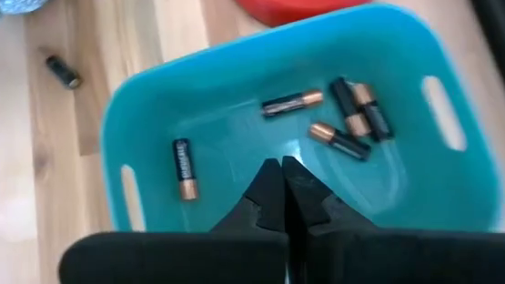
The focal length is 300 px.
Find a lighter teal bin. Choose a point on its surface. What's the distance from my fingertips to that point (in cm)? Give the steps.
Where the fingertips would meet: at (273, 173), depth ~ 10.9 cm
Lighter teal bin: at (424, 185), depth ~ 20.0 cm
Ahead = object depth - fingertip depth = 20.0 - 10.9 = 9.1 cm
Right of the fingertips ~ 11.3 cm
Down from the fingertips ~ 2.4 cm
Straight-line distance = sqrt(ahead**2 + right**2 + down**2) = sqrt(9.1**2 + 11.3**2 + 2.4**2) = 14.7 cm
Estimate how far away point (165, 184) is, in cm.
22.7
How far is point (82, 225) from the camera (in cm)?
24.5
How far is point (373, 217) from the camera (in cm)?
21.7
